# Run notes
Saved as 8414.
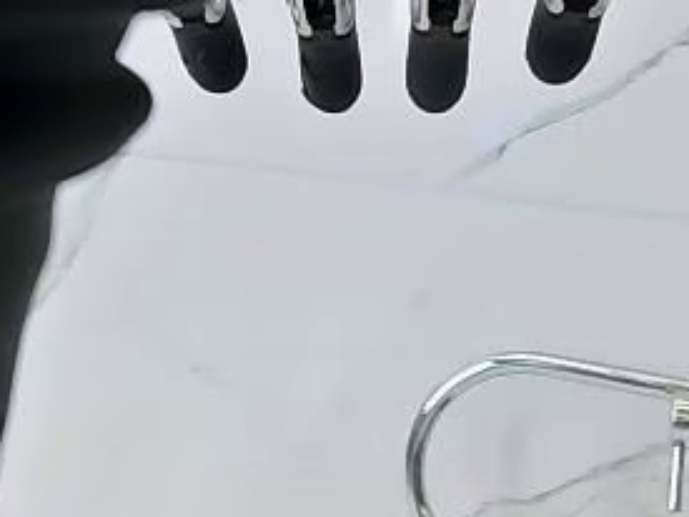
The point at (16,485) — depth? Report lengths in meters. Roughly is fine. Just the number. 1.06
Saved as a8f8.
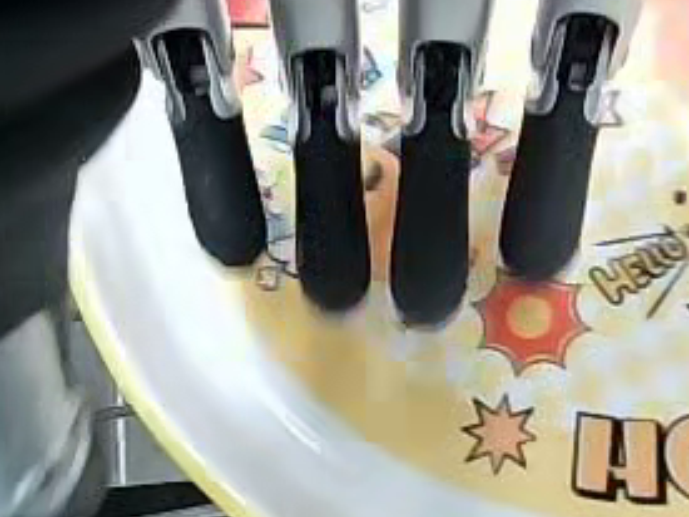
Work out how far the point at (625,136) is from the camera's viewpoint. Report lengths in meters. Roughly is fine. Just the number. 0.15
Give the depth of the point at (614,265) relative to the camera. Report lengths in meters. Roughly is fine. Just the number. 0.14
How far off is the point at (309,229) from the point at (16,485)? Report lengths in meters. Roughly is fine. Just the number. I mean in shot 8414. 0.57
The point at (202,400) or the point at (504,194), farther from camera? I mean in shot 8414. point at (202,400)
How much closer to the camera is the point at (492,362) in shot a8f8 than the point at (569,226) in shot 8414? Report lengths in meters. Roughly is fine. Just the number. 0.58
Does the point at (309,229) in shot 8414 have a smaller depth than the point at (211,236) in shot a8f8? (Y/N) N
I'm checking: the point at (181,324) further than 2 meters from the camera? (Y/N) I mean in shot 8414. N
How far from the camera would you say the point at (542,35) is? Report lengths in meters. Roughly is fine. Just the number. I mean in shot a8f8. 0.12
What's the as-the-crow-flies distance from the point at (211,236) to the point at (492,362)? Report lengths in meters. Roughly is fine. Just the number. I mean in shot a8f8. 0.05
